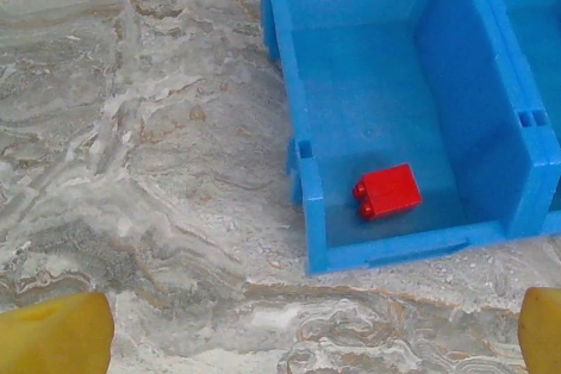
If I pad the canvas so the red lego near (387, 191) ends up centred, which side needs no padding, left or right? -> Left
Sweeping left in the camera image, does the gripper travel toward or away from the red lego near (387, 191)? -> Away from
